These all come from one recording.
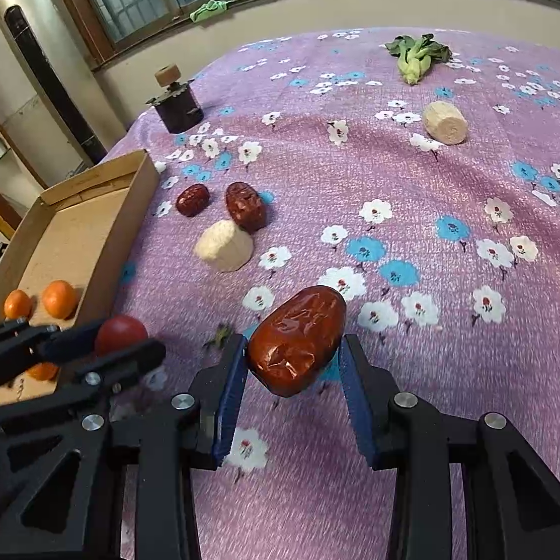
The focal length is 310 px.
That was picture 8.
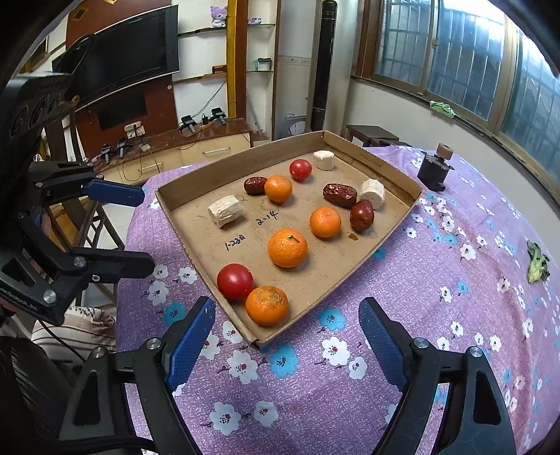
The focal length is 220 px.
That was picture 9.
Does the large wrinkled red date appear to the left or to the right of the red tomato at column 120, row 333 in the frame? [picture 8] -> right
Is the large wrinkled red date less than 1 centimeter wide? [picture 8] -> nope
